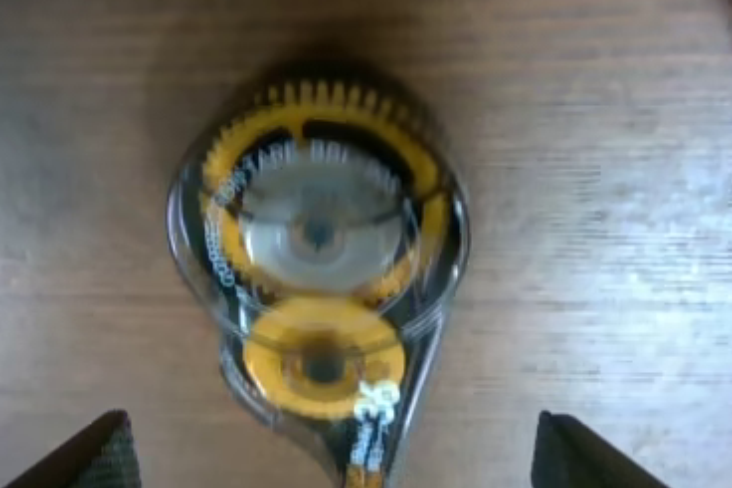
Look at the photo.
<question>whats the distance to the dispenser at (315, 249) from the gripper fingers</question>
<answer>2.9 centimetres</answer>
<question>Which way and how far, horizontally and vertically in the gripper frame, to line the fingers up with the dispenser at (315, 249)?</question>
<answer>0.4 centimetres to the left, 2.2 centimetres up</answer>
